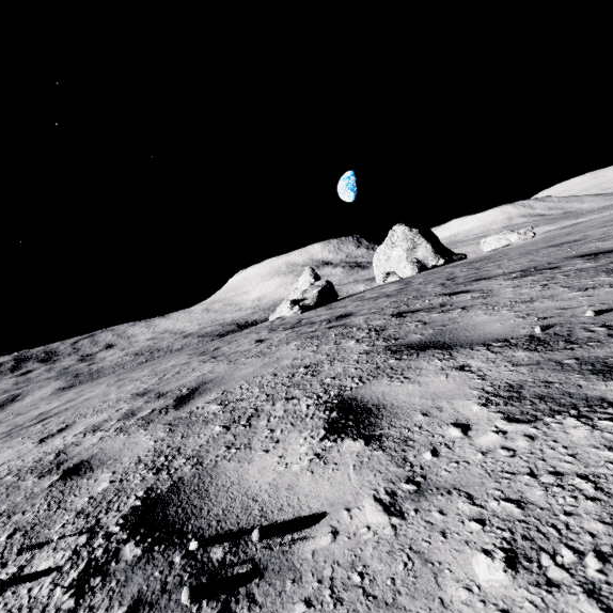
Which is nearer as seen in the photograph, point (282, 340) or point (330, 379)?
point (330, 379)

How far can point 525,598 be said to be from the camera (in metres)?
0.77

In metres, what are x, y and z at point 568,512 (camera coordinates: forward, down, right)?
(0.94, 0.55, 0.69)

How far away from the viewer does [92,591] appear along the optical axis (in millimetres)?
1166

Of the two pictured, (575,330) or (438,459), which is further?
(575,330)

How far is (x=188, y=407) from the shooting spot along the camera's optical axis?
3.18 m

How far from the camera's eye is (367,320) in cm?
529

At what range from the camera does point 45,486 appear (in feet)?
7.36

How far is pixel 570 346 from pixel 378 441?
1.24 meters

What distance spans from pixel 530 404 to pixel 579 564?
791 mm

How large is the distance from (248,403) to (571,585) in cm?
226

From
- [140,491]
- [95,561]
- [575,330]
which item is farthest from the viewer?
[575,330]

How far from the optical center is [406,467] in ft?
4.38

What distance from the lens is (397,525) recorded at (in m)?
1.07

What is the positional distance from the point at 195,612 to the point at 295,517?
0.40m

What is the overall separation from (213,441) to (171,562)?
3.25 feet

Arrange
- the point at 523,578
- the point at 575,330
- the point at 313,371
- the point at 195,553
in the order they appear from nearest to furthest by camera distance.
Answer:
1. the point at 523,578
2. the point at 195,553
3. the point at 575,330
4. the point at 313,371

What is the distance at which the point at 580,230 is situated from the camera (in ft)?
37.5

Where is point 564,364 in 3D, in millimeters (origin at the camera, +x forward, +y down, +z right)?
(1752, 292, 1278)

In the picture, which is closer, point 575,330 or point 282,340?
point 575,330

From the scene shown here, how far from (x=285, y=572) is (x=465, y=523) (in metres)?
0.54

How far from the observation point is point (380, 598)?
860 millimetres

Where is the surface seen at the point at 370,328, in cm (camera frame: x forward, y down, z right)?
(452, 29, 82)
